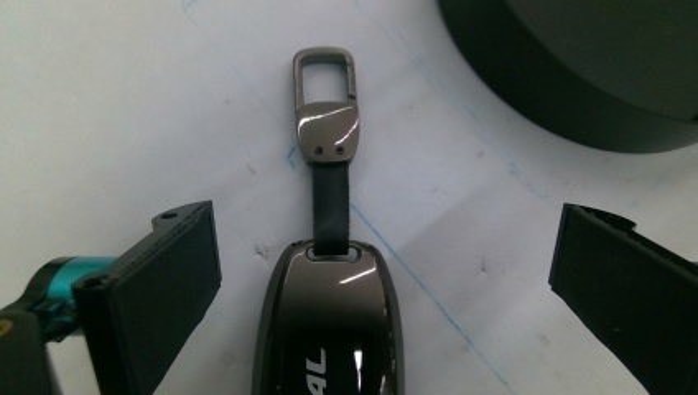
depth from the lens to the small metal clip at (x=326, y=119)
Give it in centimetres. The camera is 11.8 cm from the small metal clip at (x=326, y=119).
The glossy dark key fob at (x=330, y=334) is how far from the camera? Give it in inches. The depth is 3.8 in.
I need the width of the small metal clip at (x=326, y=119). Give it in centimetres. It's about 2.0 cm across.
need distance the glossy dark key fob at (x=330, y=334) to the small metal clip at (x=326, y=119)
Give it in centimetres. That's roughly 6.7 cm.
